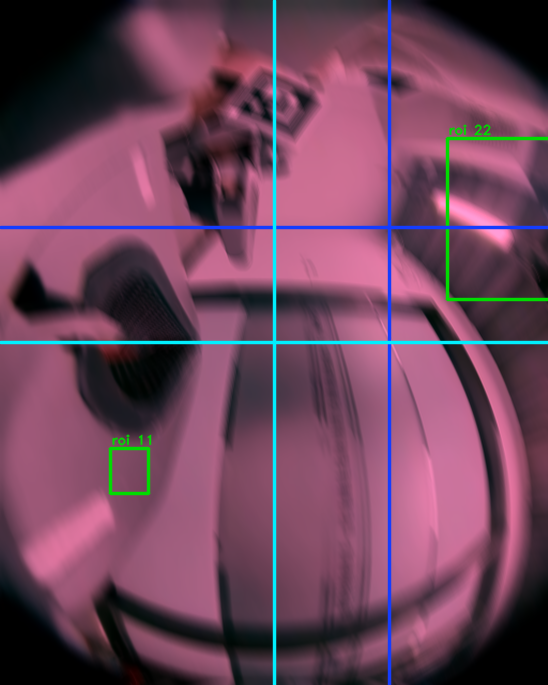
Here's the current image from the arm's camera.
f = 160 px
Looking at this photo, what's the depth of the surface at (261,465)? Estimated at 597 millimetres.
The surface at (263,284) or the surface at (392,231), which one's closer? The nearer one is the surface at (263,284).
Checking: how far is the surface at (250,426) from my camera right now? Estimated at 694 millimetres.
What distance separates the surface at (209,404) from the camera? Depth: 740 millimetres.
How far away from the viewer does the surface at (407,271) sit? I'd estimate 1632 millimetres.
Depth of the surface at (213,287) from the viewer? Looks like 1122 millimetres.
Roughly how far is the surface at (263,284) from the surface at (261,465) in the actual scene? ~1164 millimetres
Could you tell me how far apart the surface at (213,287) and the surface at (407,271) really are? Close to 2260 millimetres.
